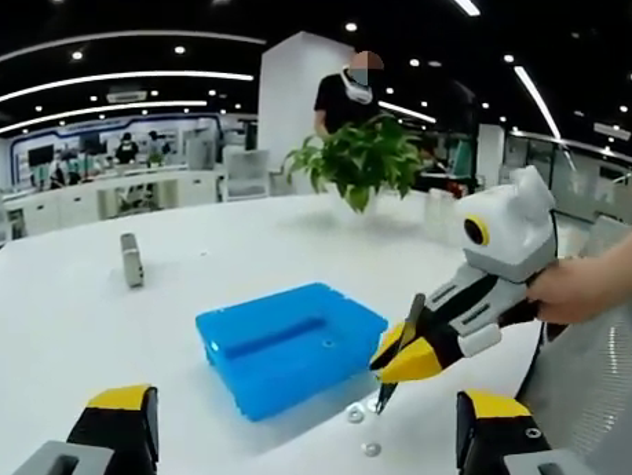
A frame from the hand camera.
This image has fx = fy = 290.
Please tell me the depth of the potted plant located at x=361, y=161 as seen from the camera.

~0.70 meters.

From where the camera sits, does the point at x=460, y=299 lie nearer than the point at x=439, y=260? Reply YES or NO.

YES.

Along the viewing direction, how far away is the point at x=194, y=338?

~0.32 meters.

